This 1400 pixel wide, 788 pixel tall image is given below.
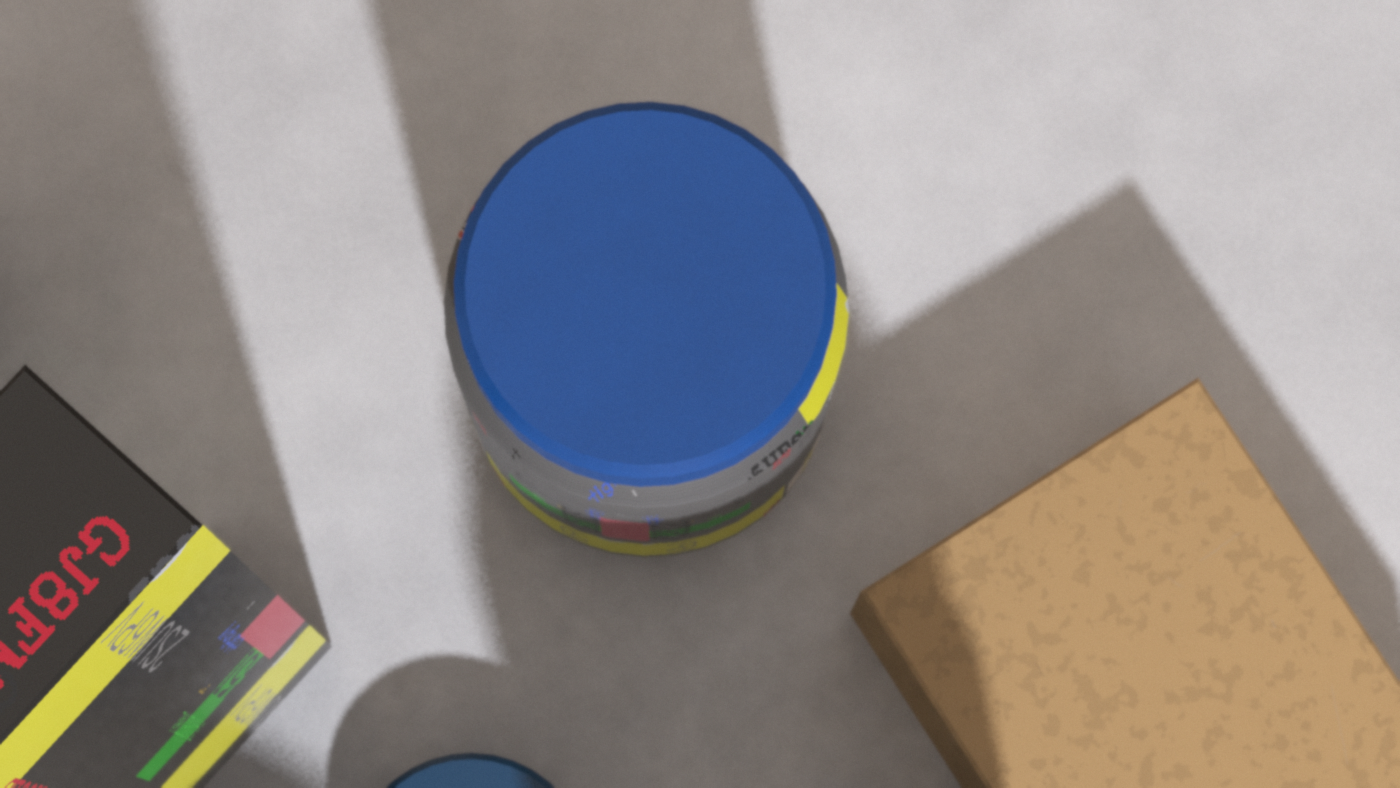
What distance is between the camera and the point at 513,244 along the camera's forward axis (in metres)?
0.625

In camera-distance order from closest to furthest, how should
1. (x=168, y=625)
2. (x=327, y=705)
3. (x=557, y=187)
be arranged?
(x=168, y=625) → (x=557, y=187) → (x=327, y=705)

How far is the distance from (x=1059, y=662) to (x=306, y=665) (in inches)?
5.73

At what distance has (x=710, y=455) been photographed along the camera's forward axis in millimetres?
620

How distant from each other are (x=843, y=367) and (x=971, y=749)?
0.302 feet

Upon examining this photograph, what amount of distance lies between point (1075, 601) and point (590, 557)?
0.333ft

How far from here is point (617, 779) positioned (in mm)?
713

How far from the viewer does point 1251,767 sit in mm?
670

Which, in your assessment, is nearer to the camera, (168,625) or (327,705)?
(168,625)

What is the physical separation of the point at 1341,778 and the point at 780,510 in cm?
12.3

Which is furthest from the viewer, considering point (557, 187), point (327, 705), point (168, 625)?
point (327, 705)

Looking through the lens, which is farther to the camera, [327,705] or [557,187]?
[327,705]

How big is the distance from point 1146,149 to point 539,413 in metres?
0.171

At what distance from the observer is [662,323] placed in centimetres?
62.3

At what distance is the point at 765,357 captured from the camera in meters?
0.622

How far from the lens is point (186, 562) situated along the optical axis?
530 mm

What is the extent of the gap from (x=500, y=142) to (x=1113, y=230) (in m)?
0.123

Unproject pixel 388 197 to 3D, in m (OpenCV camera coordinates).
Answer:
(-0.062, -0.039, 0.731)

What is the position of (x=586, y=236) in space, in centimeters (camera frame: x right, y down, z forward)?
(-1.9, -2.7, 62.5)

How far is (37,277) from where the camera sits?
728 mm

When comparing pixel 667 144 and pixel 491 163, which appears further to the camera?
pixel 491 163

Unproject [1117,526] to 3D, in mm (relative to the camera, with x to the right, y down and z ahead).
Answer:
(77, 24, 677)

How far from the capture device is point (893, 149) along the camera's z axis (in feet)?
2.405
